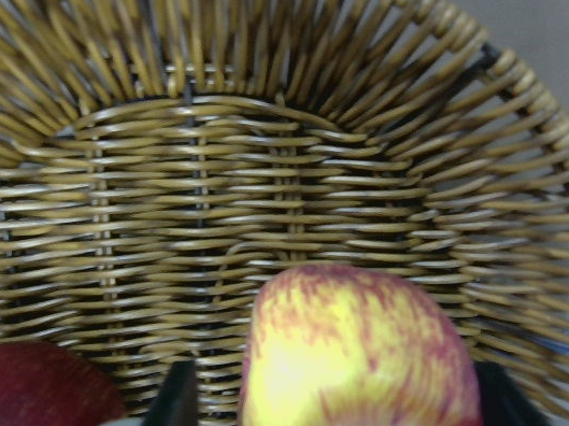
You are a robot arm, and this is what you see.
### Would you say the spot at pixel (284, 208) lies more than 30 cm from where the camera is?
No

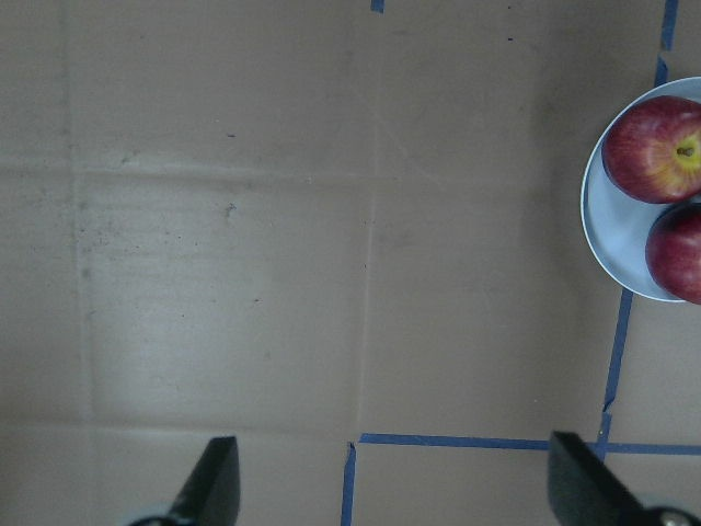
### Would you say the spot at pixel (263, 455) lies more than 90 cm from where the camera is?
No

